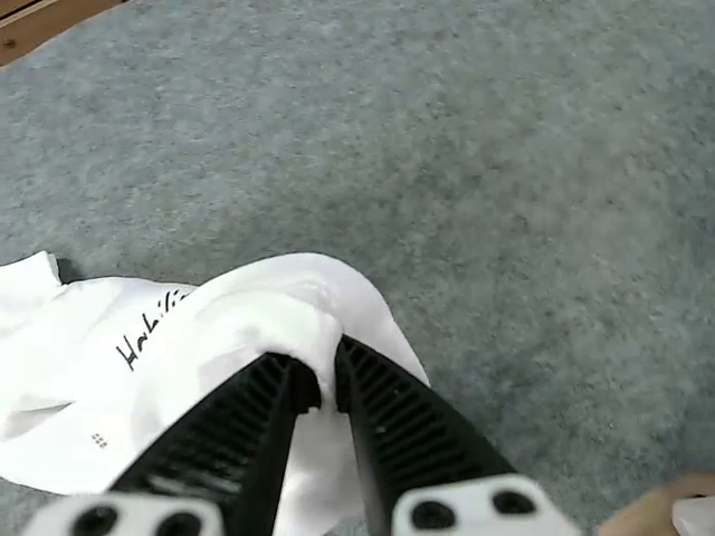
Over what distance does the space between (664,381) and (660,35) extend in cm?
26.5

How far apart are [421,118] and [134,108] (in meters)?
0.227

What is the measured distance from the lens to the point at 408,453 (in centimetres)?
8.9

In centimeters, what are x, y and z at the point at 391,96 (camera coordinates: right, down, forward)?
(3.7, -12.8, 39.3)

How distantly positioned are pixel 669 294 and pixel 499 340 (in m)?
0.117

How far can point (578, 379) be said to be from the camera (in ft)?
1.079

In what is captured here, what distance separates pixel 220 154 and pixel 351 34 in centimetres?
14.3

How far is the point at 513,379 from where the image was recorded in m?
0.332

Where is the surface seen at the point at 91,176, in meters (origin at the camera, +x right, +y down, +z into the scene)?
(-0.194, -0.066, 0.392)

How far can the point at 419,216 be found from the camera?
36.7 centimetres

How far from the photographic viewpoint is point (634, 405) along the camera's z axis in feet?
1.056

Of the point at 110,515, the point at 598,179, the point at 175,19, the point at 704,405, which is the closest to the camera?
the point at 110,515

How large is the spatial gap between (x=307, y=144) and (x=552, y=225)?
188mm

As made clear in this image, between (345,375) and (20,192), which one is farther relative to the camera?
(20,192)

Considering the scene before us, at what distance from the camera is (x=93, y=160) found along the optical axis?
396 mm

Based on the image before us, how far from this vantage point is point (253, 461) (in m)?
0.087

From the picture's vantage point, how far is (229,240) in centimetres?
37.0

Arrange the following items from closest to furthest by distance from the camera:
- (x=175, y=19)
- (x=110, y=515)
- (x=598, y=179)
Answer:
1. (x=110, y=515)
2. (x=598, y=179)
3. (x=175, y=19)

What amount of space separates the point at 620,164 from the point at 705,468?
20.6 centimetres

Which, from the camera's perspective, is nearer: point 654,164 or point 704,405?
point 704,405

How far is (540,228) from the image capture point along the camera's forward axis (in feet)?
1.175

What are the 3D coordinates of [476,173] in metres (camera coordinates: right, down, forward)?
(0.097, -0.065, 0.373)

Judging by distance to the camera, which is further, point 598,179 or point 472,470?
point 598,179
